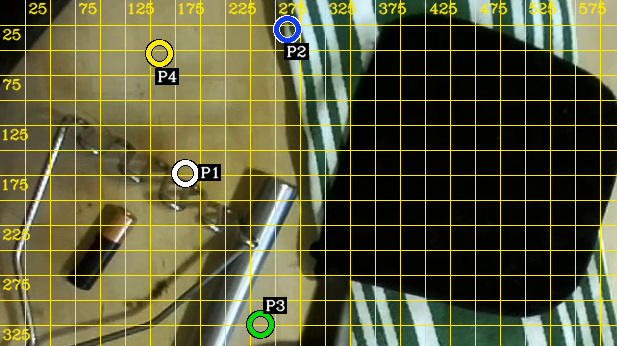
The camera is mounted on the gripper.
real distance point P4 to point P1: 2.7 inches
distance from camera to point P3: 15.8 inches
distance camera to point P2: 14.8 inches
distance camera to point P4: 15.3 inches
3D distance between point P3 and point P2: 6.8 inches
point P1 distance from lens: 15.5 inches
